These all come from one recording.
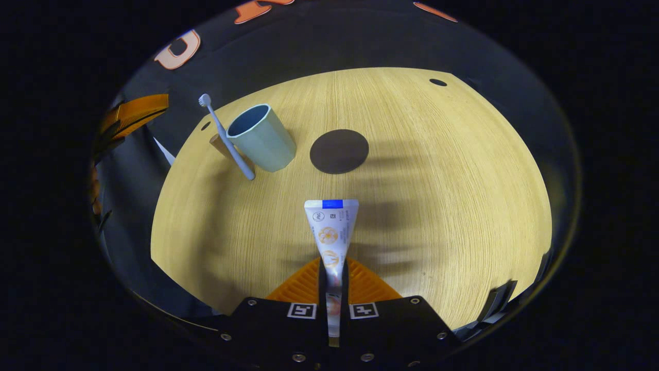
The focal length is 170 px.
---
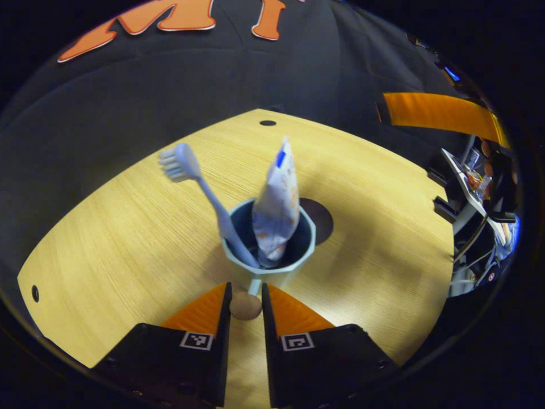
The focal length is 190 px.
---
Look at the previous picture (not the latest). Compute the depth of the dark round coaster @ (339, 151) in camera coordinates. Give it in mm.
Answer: 241 millimetres
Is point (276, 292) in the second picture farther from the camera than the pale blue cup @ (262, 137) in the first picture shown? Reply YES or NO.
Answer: NO
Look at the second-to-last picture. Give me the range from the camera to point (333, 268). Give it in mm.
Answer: 126 millimetres
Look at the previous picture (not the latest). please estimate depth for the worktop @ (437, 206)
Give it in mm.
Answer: 174 millimetres
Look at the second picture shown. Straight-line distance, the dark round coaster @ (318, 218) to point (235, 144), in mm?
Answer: 303 millimetres
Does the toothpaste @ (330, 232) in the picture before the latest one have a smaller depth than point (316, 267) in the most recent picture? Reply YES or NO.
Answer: YES
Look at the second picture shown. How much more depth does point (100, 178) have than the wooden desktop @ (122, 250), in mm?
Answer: 50 millimetres
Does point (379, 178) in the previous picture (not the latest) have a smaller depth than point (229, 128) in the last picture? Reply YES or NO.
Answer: YES
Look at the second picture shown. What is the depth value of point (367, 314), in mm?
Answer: 179 millimetres
